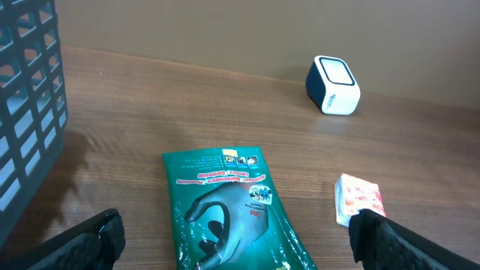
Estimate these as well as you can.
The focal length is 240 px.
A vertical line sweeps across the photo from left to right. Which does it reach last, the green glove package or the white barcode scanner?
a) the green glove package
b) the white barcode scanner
b

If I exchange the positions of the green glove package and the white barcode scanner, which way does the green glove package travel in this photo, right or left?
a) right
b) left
a

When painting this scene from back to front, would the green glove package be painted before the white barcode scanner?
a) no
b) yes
a

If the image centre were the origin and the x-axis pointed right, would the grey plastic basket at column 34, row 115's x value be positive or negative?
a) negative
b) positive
a

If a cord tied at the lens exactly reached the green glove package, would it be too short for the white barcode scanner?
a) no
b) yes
b

